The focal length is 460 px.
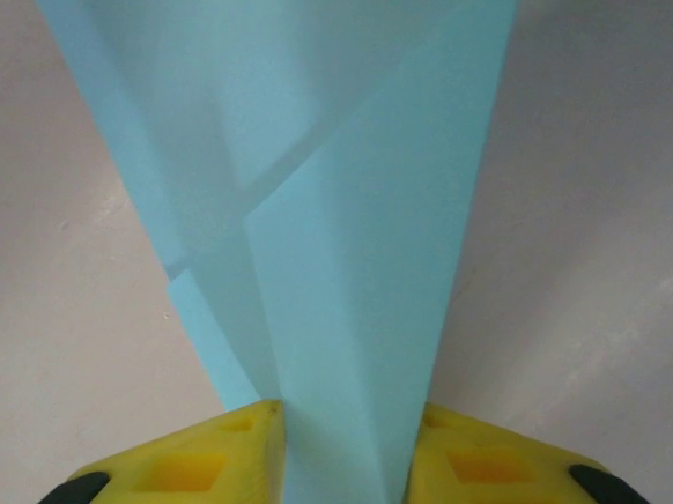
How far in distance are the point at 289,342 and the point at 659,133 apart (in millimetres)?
94

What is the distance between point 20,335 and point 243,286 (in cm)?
6.6

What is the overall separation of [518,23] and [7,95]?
13.2 cm

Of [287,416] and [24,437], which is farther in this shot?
[24,437]

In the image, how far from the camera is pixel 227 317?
109mm

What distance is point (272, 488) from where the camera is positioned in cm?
8.1

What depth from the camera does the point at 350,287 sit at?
0.289ft

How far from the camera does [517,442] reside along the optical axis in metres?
0.071

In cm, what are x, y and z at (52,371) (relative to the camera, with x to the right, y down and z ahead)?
(-7.6, 3.2, 11.9)

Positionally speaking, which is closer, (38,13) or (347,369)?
(347,369)

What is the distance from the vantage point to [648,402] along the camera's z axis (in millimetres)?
102

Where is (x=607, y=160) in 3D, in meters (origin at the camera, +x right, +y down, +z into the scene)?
(0.061, -0.021, 0.103)

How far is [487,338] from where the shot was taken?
106 mm

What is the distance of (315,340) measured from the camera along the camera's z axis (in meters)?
0.090

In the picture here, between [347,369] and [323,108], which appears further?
[323,108]

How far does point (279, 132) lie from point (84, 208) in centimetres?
5.6

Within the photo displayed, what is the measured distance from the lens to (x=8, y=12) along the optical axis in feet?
0.395

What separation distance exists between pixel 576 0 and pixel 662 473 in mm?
109

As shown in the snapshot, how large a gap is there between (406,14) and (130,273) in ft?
0.305

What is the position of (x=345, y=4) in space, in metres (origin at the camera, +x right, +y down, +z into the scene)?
(0.002, -0.059, 0.107)

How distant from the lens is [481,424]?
7.8cm
